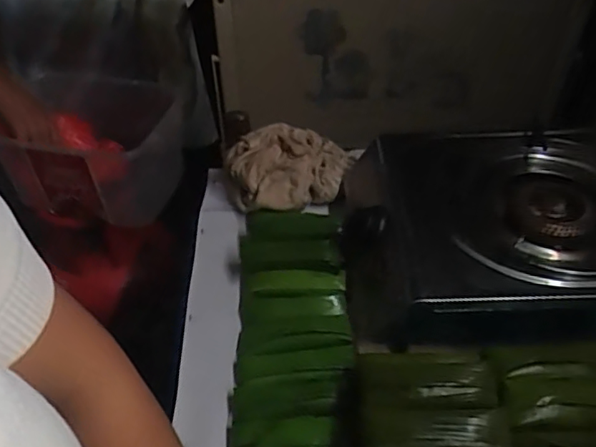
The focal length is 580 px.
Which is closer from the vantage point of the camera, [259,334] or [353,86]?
[259,334]

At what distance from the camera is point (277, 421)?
57.1cm

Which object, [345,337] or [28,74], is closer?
[345,337]

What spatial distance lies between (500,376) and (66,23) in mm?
839

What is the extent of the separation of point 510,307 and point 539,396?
8.9cm

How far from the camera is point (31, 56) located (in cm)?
97.6

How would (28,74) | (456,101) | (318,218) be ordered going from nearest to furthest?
(318,218), (28,74), (456,101)

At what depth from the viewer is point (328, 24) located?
99.5 cm

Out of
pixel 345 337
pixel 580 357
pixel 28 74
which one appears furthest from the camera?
pixel 28 74

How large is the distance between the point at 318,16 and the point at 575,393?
0.709m

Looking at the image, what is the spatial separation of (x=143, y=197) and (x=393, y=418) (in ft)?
2.383

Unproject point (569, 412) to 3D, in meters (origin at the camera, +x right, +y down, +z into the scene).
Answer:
(0.235, 0.165, 0.516)

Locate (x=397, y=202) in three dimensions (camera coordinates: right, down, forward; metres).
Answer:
(0.112, -0.023, 0.666)

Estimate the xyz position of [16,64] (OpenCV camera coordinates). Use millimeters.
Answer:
(-498, -282, 988)

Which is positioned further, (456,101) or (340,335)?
(456,101)

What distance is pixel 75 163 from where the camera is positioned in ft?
2.908

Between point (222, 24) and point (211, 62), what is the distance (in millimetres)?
73

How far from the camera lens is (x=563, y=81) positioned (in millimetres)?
1169

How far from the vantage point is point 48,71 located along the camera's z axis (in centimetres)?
99.2

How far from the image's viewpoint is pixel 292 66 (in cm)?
105.5

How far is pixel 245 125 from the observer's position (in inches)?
33.07

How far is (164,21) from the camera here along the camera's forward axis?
2.934ft

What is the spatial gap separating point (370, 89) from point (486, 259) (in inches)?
22.15
